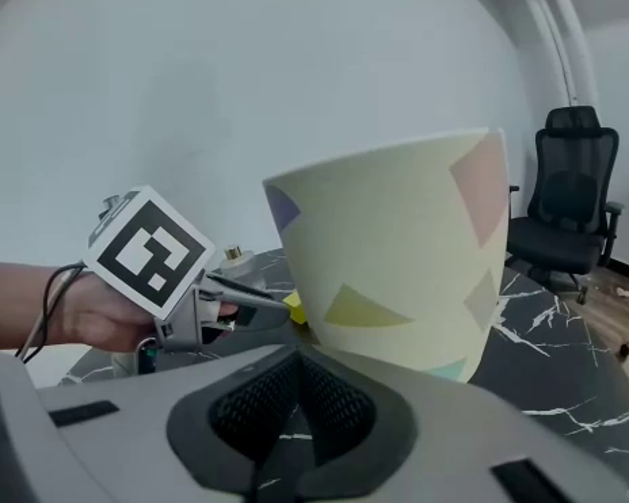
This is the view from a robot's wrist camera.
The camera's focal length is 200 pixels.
(1) Which is closest to the camera between pixel x=415, y=144 and pixel x=281, y=223?
1: pixel x=281, y=223 2: pixel x=415, y=144
Solution: 2: pixel x=415, y=144
(2) Range to pixel x=401, y=322?
1: 15 in 2: 4 in 3: 2 in 4: 8 in
Solution: 2: 4 in
(3) Which is further off, pixel x=237, y=376 or pixel x=465, y=338?
1: pixel x=465, y=338 2: pixel x=237, y=376
Solution: 1: pixel x=465, y=338
(4) Please compute the straight-line distance between pixel x=281, y=223 and pixel x=163, y=115.
1: 48 in 2: 85 in 3: 27 in
Solution: 3: 27 in
